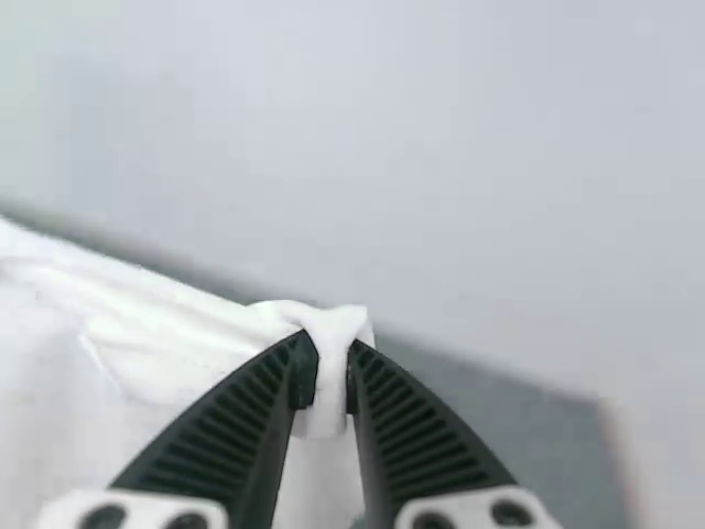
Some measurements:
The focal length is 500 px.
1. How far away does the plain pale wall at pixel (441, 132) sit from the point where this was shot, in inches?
About 14.5 in.
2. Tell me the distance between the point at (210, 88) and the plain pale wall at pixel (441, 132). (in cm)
About 17.4 cm.
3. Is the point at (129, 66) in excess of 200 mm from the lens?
Yep.
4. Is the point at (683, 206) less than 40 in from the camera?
Yep.
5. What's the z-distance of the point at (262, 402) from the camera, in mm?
About 105 mm.
